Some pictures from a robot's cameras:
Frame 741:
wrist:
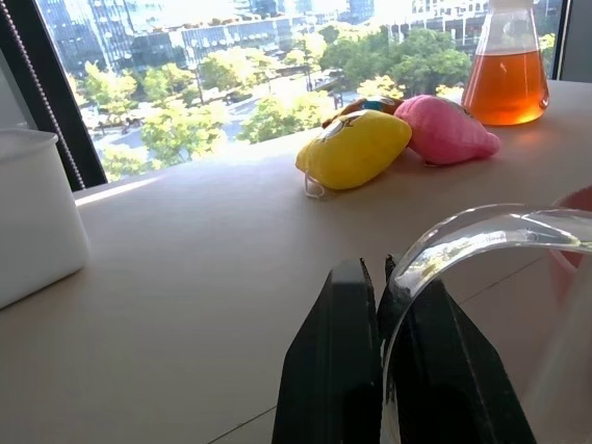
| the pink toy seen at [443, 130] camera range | 40 cm |
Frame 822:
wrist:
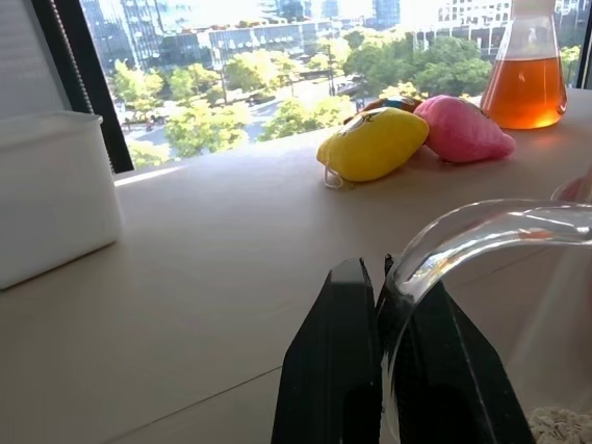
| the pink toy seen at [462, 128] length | 9 cm |
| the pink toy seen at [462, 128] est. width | 6 cm |
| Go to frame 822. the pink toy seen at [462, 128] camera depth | 40 cm |
